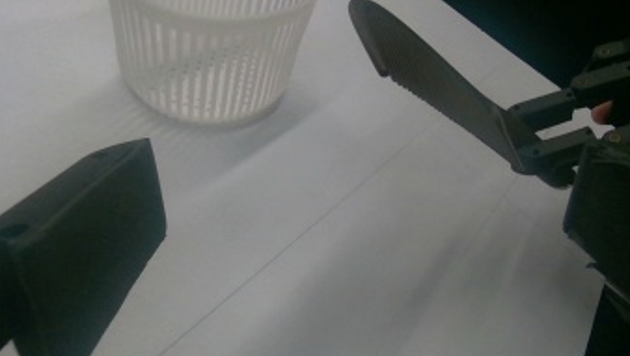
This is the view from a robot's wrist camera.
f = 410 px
am i right that the surface at (140, 351) is further from camera than the surface at (435, 153)
Answer yes or no. No.
Measure the straight-line distance from the surface at (2, 112) to the surface at (519, 258). Measure in centimeters. Just about 37.0 cm.
Estimate the distance from the camera to the surface at (2, 112). Measure in centimeters. I'd say 25.6 cm.
Say the depth of the surface at (506, 86). Measure in centimeters. The camera is 46.4 cm from the surface at (506, 86).
